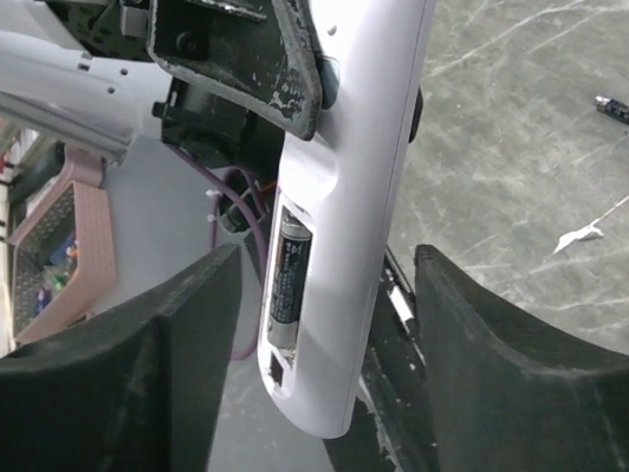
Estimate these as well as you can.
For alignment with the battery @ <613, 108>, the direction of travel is right.
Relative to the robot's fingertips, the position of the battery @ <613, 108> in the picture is higher.
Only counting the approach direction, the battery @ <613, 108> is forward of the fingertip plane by 0.184 metres.
